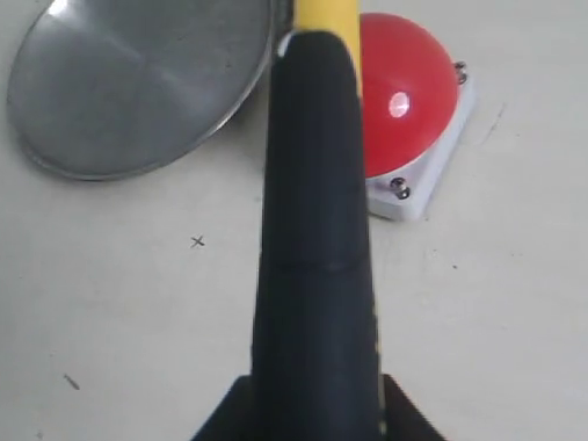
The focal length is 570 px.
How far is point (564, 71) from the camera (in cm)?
30.1
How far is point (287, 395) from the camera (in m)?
0.076
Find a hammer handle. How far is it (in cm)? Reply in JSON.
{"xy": [313, 232], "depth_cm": 8.2}
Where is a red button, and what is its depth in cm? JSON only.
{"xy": [408, 87], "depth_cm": 25.8}
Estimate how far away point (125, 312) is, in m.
0.329
